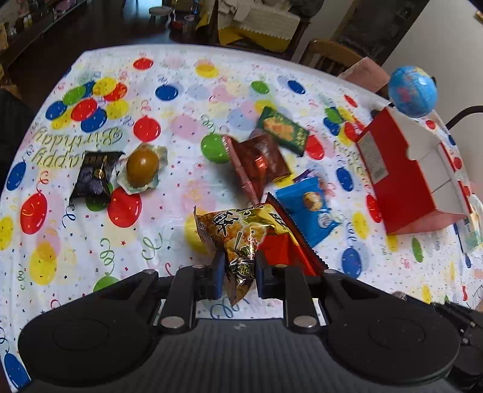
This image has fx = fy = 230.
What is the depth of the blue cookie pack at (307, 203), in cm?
28.3
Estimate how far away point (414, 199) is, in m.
0.274
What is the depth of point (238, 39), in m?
1.630
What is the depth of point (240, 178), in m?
0.250
